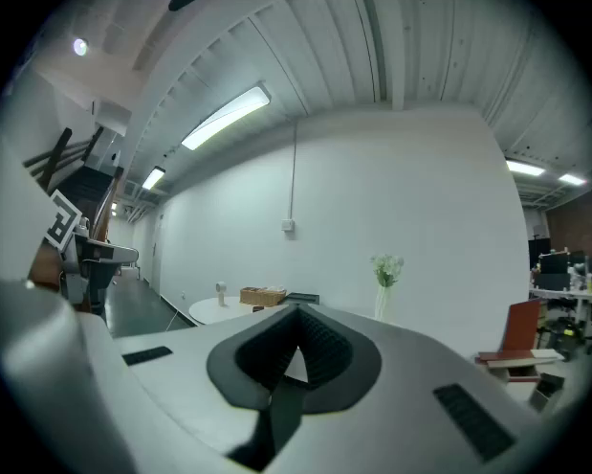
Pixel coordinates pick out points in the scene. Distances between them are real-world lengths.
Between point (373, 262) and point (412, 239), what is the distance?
0.489 metres

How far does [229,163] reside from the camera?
5.939ft

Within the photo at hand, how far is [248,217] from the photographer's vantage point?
1.419m

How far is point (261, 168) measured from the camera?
1.478 meters

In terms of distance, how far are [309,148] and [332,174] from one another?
399mm

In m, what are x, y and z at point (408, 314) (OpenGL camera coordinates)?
(0.707, -0.488, -0.704)

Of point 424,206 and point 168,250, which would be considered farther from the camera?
point 168,250

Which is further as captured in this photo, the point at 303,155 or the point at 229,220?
the point at 229,220

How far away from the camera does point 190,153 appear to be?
6.510ft

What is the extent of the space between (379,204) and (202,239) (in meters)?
2.049

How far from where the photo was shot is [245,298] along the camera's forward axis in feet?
3.059

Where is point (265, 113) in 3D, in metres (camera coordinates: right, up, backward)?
(-0.358, 1.427, -1.357)

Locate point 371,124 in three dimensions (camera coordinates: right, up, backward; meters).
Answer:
(0.671, 1.002, -1.010)

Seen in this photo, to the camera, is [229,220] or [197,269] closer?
[229,220]

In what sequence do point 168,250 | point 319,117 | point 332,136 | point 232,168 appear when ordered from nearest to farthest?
point 332,136
point 319,117
point 232,168
point 168,250

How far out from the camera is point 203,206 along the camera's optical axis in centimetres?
190.5

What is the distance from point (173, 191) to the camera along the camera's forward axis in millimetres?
2826

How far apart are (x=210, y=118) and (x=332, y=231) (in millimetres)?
1506

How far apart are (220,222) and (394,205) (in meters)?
1.755

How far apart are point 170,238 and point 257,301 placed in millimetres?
2709

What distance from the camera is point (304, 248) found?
3.584 ft

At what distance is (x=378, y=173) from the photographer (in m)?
0.938

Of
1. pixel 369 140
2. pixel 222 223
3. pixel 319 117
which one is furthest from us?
pixel 222 223
